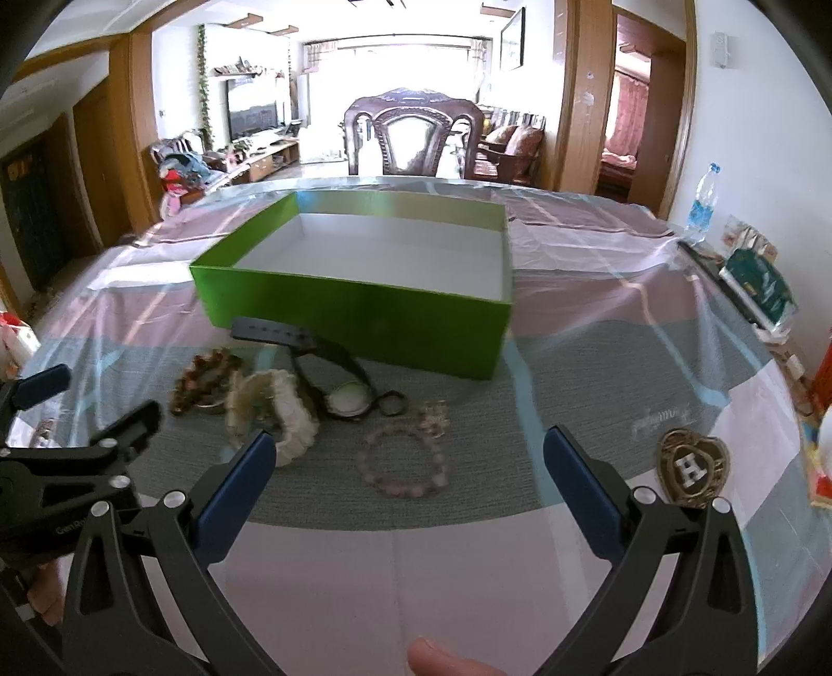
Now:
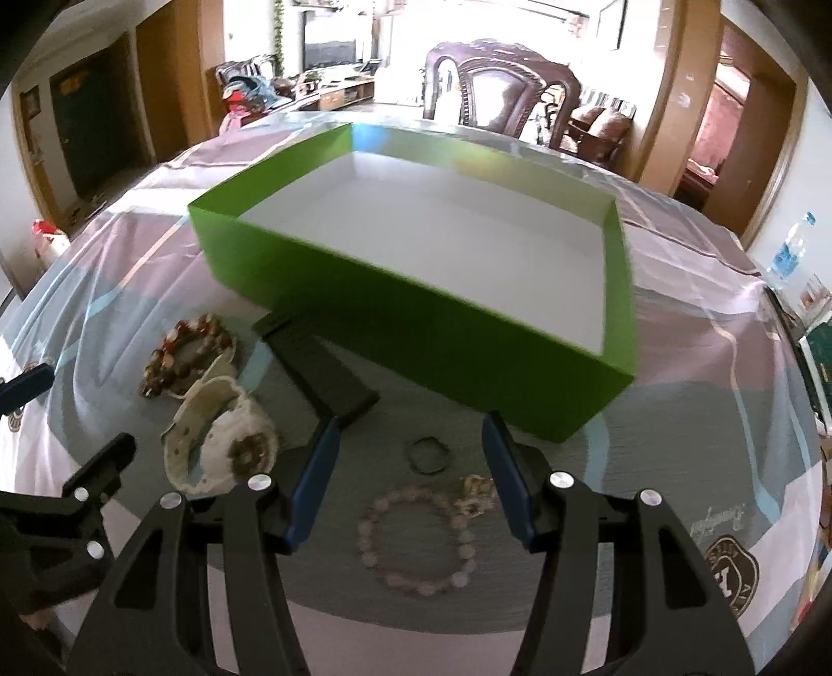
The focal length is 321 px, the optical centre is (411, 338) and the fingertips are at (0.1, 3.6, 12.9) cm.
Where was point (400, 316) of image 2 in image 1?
[354, 310]
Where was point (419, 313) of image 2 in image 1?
[364, 304]
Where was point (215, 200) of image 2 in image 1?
[210, 259]
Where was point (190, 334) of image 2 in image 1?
[205, 364]
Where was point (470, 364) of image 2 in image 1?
[404, 332]
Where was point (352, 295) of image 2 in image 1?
[321, 304]
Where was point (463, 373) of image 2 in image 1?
[402, 341]
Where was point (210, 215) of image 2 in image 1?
[210, 269]
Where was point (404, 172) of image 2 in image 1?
[342, 223]
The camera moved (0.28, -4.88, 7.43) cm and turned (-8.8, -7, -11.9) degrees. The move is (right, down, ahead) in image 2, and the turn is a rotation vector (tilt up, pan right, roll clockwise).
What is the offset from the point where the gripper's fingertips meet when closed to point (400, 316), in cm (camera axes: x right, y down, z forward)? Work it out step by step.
Same point in image 1: (354, 310)
Lens distortion: small
With the camera's turn undone = (354, 310) rotated by (8.8, 7, 11.9) degrees = (405, 253)
Shift in y = 253 - 316 = -63 px
Pixels from centre = 253 - 338 = -85 px
Depth = (focal length * move down - pixels from centre * move ahead) / shift = (321 * (-4.88) - (-85) * 7.43) / (-63) = (-1566.48 - (-631.55)) / (-63) = -934.93 / (-63) = 14.8 cm
Right of the camera = (x - centre x) * depth / focal length = (400 - 411) * 14.8 / 321 = -0.5 cm
Down from the camera = (y - centre y) * depth / focal length = (316 - 338) * 14.8 / 321 = -1.0 cm
From the fingertips = (right, down, depth) - fingertips = (-0.5, -1.0, 14.8) - (0.1, 3.6, 12.9) = (-0.6, -4.6, 1.9) cm
Between the fingers? no
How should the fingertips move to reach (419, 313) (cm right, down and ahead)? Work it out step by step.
Same point in image 1: (364, 304)
Lens distortion: small
With the camera's turn undone = (364, 304) rotated by (8.8, 7, 11.9) degrees = (416, 249)
Shift in y = 249 - 313 = -64 px
Pixels from centre = 249 - 338 = -89 px
Depth = (focal length * move down - pixels from centre * move ahead) / shift = (321 * (-4.88) - (-89) * 7.43) / (-64) = (-1566.48 - (-661.27)) / (-64) = -905.21 / (-64) = 14.1 cm
Right of the camera = (x - centre x) * depth / focal length = (419 - 411) * 14.1 / 321 = 0.4 cm
Down from the camera = (y - centre y) * depth / focal length = (313 - 338) * 14.1 / 321 = -1.1 cm
From the fingertips = (right, down, depth) - fingertips = (0.4, -1.1, 14.1) - (0.1, 3.6, 12.9) = (0.3, -4.7, 1.2) cm
Between the fingers? no
